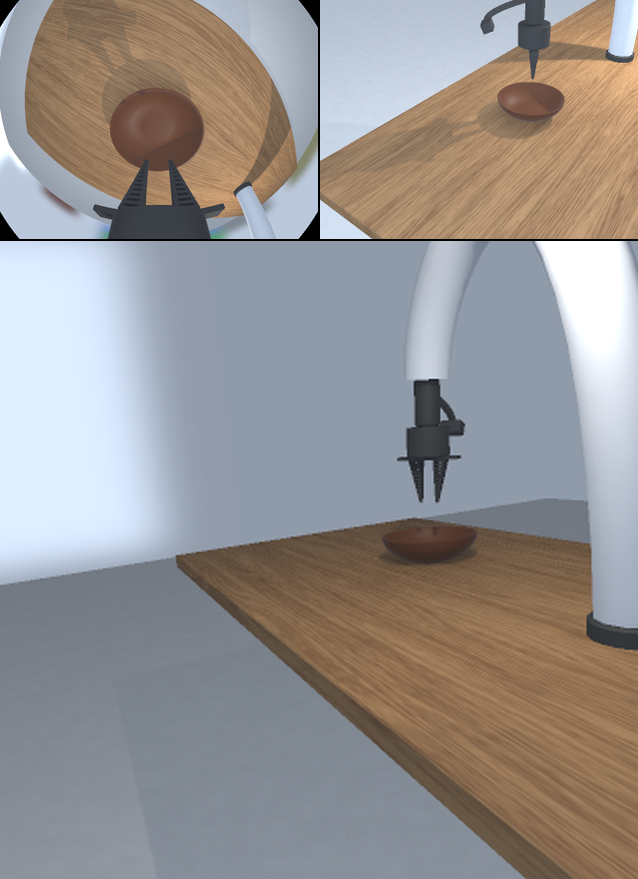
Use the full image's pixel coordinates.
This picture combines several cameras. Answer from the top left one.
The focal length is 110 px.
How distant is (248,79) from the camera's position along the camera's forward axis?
0.619 feet

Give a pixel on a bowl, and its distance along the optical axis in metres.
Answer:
(157, 128), 0.233 metres

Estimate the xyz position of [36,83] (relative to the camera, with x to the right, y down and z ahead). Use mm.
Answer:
(-384, -114, 193)

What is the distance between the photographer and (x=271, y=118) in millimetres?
221

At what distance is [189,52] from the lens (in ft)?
0.588

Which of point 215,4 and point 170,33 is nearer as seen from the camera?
point 170,33

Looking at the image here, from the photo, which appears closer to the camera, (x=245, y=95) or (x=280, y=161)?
(x=245, y=95)

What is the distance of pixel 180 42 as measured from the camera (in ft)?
0.565

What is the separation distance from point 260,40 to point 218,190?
1.339 metres

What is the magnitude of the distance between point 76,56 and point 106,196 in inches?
84.19

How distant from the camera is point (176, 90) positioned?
0.679 feet

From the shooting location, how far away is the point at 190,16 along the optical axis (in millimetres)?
149

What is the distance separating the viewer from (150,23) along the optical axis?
6.21 inches

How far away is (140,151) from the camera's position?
0.241 metres

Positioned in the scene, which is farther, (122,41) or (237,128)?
(237,128)

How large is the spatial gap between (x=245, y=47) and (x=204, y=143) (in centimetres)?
24.1

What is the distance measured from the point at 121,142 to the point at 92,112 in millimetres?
97

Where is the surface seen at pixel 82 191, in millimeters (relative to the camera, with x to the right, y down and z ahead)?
(-1502, 1405, 1566)
